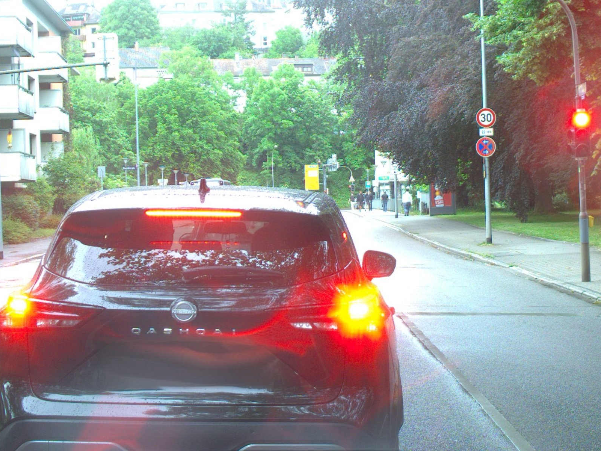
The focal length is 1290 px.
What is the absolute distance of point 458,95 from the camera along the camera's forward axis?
165 ft

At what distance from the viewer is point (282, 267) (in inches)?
202

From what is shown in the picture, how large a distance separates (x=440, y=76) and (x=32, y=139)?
58.2 ft

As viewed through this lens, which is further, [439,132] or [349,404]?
[439,132]

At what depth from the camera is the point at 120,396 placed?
5.18 meters

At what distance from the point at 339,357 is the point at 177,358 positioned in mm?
647

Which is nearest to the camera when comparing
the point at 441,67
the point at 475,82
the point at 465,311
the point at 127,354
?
the point at 127,354

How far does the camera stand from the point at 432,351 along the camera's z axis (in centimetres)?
1339

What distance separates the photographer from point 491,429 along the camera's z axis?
29.4 ft

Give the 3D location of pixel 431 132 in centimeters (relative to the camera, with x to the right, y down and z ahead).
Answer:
(551, -392, 5437)

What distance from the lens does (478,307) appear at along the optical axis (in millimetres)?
18950

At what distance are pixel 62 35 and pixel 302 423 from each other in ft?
212

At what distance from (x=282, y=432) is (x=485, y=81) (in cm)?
3837

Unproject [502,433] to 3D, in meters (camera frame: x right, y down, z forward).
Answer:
(1.37, 1.40, 8.74)

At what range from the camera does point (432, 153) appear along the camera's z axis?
5980 centimetres

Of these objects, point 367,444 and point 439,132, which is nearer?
point 367,444

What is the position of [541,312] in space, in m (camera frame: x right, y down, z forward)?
(3.43, 1.23, 18.27)

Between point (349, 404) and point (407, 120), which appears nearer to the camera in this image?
point (349, 404)

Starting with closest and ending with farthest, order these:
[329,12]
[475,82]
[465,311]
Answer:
[465,311]
[475,82]
[329,12]

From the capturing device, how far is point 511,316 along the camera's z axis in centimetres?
1764

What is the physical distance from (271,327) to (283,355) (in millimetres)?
130

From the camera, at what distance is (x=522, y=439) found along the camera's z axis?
8.46m

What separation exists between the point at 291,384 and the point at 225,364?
0.91ft
